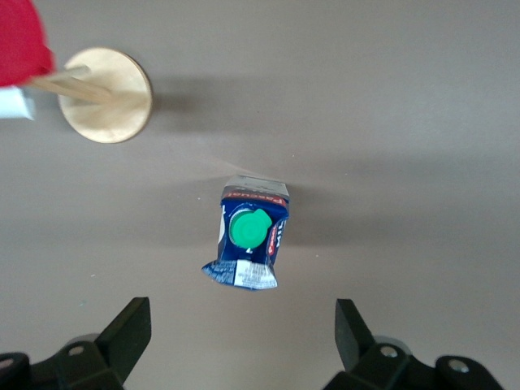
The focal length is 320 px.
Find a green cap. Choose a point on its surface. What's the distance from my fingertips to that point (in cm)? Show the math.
Where the fingertips would meet: pixel (242, 317), depth ≈ 16.4 cm
Green cap: pixel (248, 229), depth ≈ 26.5 cm
Forward = object depth - fingertip depth = 26.5 - 16.4 = 10.1 cm
Right of the fingertips ≈ -0.2 cm
Down from the fingertips ≈ -3.6 cm
Total distance = √(forward² + right² + down²) = √(10.1² + (-0.2)² + (-3.6)²) = 10.7 cm
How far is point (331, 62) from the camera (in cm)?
42.5
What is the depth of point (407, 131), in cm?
44.1
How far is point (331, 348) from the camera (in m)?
0.502
